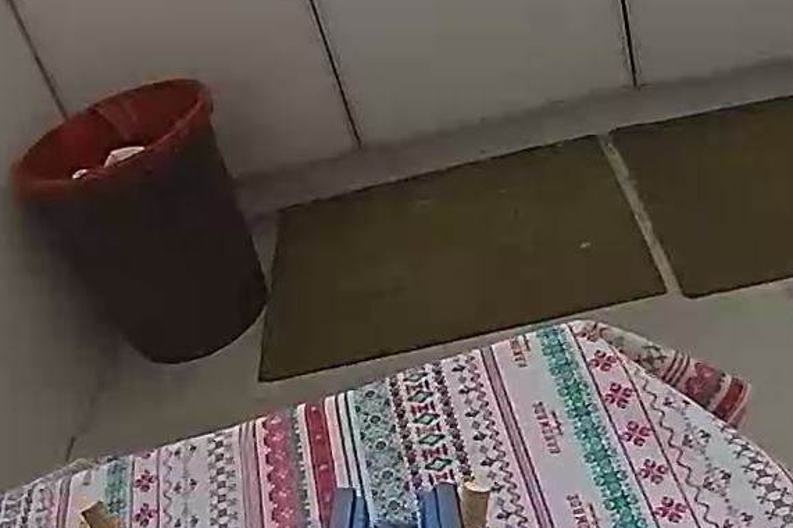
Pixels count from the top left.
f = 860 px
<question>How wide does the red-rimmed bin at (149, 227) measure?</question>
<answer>225 mm</answer>
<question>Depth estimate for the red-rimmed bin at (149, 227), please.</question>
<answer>968 mm</answer>
